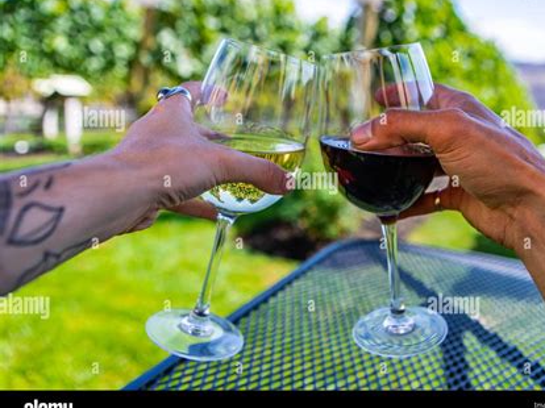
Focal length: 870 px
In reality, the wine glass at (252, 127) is 7.5 centimeters wide.
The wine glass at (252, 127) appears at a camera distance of 58.7 centimeters.
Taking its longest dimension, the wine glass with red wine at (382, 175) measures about 21.6 centimeters.
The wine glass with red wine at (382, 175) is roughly 6.9 centimeters across.
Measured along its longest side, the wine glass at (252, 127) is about 21.4 centimeters.
